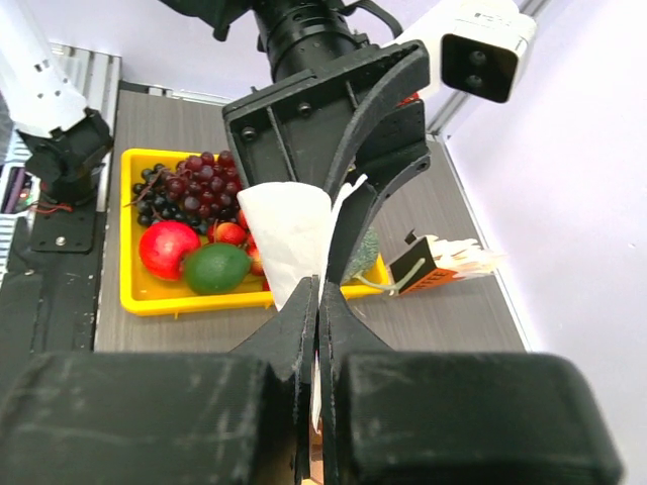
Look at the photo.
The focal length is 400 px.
From the surface at x=179, y=66, how far is the surface at x=538, y=206?
Answer:
About 29.0 inches, straight-line.
Please report the distance between the lens and the surface at x=491, y=86.
Answer:
The surface at x=491, y=86 sits about 8.8 inches away.
Less than 10 inches between the lens and the surface at x=291, y=234? True or false?
Answer:
true
How far back from the lens is the surface at x=538, y=206?
Answer:
29.6 inches.
Along the viewing direction, how far away is the surface at x=615, y=245?
Answer:
Approximately 24.6 inches.
What distance separates the surface at x=179, y=66 from the camera?
Answer:
Somewhere near 29.7 inches.
